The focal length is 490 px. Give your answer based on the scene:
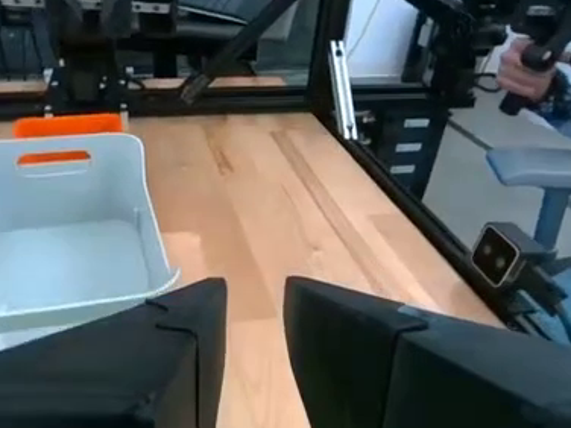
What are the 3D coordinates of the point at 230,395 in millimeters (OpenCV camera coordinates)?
(-39, 127, 339)

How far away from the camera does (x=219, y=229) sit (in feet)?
1.662

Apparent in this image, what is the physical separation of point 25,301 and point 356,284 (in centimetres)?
28.3

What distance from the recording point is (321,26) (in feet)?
2.457

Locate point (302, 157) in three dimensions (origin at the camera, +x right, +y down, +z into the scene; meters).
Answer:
(0.021, -0.077, 0.680)

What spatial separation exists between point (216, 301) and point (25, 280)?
33.2 centimetres

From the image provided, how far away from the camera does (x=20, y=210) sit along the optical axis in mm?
390

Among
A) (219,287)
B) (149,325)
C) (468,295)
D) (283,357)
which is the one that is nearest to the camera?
(149,325)

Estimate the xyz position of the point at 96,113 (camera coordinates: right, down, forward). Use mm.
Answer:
(-277, -149, 690)

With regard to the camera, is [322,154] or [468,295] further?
[322,154]

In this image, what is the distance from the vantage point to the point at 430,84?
0.876m

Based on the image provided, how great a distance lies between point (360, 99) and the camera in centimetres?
82.4

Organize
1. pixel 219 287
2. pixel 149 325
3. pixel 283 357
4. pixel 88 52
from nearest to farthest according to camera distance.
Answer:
pixel 149 325, pixel 219 287, pixel 283 357, pixel 88 52

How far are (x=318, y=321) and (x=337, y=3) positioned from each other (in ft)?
2.398

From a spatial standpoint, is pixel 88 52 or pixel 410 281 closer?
pixel 410 281

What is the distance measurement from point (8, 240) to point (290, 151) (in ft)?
1.319

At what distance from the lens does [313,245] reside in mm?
507

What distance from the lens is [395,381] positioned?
0.206 ft

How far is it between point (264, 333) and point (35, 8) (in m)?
0.413

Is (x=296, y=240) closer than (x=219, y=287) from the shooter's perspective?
No

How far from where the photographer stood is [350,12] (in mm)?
756

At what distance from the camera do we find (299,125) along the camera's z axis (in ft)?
2.545
